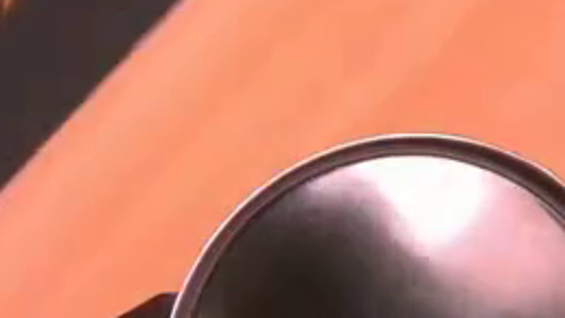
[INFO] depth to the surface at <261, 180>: 26 cm.
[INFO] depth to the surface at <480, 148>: 10 cm.
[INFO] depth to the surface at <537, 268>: 10 cm.
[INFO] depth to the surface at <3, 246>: 28 cm.
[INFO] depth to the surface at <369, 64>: 26 cm.
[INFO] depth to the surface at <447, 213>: 10 cm.
